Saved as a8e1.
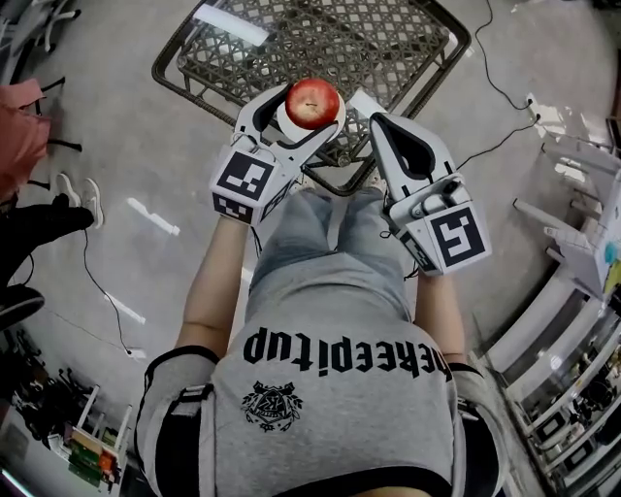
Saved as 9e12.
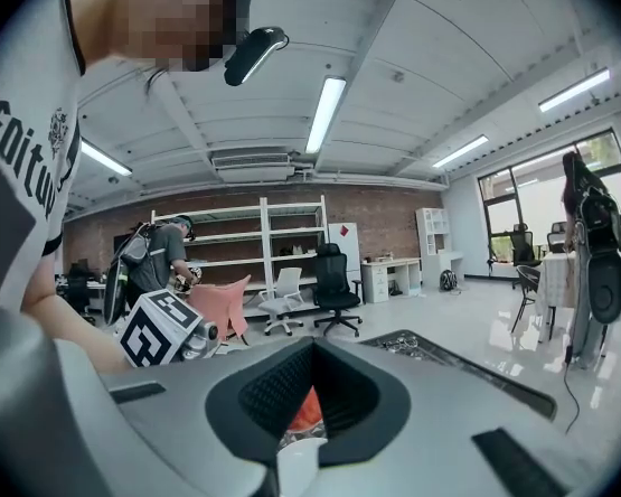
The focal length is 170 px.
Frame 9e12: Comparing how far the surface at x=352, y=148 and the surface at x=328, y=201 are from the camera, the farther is the surface at x=328, y=201.
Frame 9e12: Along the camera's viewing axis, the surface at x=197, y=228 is 2.5 m out.
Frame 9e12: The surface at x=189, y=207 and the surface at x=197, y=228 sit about 0.5 m from each other.
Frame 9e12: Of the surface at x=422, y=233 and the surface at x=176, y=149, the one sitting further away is the surface at x=422, y=233.
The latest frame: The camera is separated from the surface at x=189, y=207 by 2.6 m.
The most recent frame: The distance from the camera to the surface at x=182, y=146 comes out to 1.8 m.
